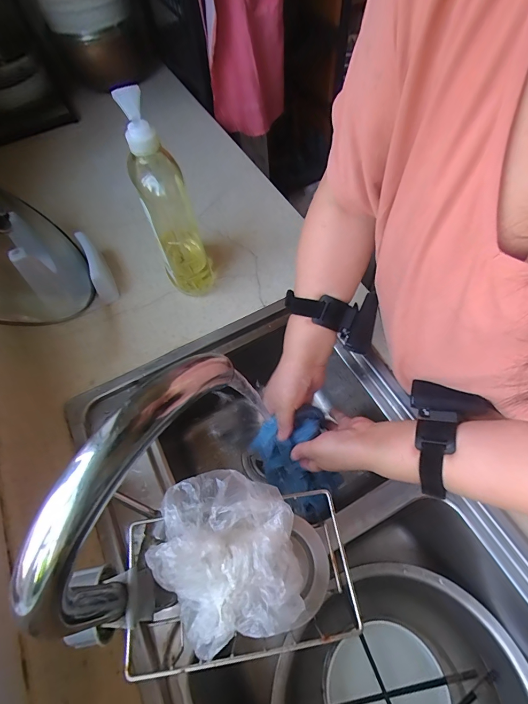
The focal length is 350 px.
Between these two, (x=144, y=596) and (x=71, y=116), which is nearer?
(x=144, y=596)

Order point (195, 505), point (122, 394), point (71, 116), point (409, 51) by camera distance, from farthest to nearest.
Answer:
point (71, 116) → point (122, 394) → point (195, 505) → point (409, 51)

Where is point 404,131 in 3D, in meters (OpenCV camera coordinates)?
(0.102, -0.160, 0.256)

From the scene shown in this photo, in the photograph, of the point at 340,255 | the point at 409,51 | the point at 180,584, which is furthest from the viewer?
the point at 340,255

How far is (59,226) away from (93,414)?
1.199 feet

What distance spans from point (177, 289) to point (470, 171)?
0.469 meters

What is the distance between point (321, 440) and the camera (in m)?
0.404

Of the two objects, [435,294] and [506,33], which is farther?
[435,294]

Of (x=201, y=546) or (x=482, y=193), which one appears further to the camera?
(x=201, y=546)

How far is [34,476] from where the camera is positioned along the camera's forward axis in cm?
42.0

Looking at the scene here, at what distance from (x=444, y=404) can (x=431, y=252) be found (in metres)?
0.166

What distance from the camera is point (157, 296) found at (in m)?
0.603

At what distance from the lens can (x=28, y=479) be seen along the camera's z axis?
41.2 centimetres

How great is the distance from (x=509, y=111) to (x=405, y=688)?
601 millimetres

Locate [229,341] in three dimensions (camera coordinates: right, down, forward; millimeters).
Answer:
(-54, -17, 550)

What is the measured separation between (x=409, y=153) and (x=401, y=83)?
0.147 ft

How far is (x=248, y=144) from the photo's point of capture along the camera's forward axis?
1.132 metres

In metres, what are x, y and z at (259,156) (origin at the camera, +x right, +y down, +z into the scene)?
(-0.015, -0.664, 1.197)

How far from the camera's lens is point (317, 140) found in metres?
1.261

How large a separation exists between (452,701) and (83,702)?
421 mm

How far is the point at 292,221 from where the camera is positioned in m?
0.665

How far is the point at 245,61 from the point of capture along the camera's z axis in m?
0.812

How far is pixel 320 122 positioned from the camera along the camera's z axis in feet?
3.998
